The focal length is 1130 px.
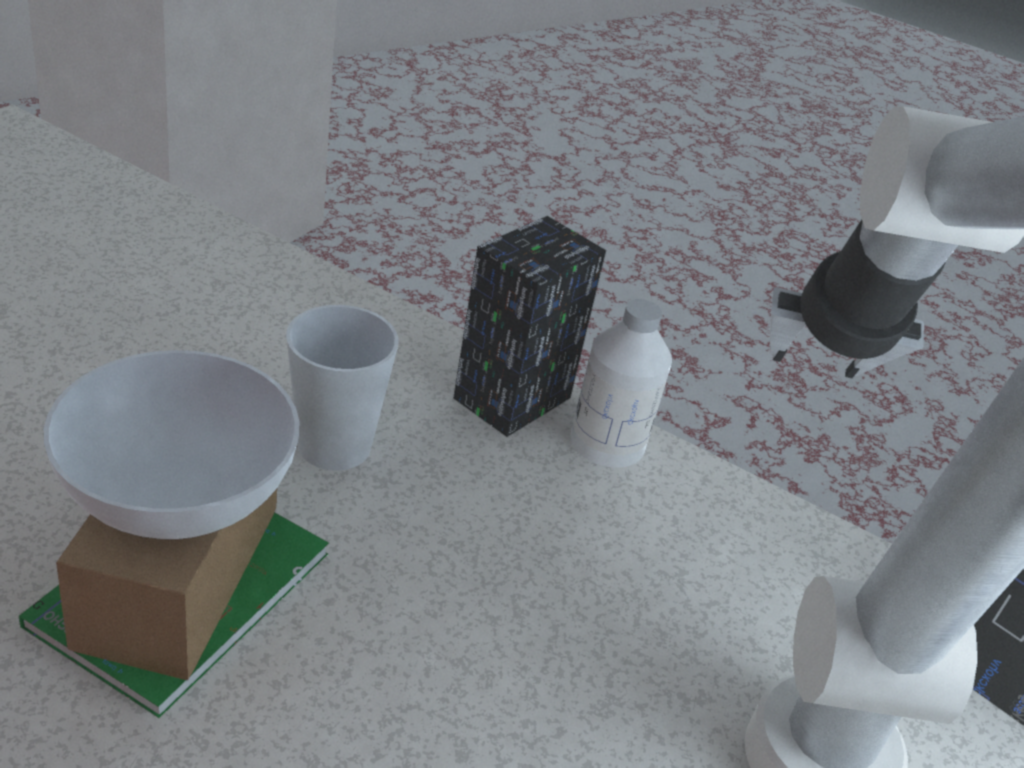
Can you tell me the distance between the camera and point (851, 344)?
0.825m

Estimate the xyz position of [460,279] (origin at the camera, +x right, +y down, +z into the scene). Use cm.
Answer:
(-12.5, -25.3, 274.1)

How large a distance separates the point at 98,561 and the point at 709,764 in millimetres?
421

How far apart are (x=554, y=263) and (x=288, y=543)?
30.6cm

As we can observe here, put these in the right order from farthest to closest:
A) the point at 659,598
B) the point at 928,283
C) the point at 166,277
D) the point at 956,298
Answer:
the point at 956,298 > the point at 166,277 > the point at 659,598 > the point at 928,283

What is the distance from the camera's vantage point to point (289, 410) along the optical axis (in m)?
0.745

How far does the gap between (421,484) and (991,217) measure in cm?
49.4

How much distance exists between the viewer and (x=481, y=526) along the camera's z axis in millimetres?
907

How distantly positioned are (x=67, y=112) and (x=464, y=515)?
1813mm

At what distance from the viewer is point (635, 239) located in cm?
302.4

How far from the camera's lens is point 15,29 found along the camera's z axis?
9.803 ft

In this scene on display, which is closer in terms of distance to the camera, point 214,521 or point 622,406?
point 214,521

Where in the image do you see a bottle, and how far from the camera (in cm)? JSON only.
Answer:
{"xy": [622, 388], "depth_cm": 93.4}

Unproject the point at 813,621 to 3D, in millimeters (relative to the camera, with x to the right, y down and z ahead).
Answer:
(188, 148, 707)

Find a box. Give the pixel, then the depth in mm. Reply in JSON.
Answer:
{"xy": [526, 323], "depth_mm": 922}

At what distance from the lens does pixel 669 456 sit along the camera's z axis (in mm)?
1011

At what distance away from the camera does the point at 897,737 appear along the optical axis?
763 mm

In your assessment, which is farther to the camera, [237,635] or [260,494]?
[237,635]

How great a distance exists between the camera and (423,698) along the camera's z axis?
0.771 m
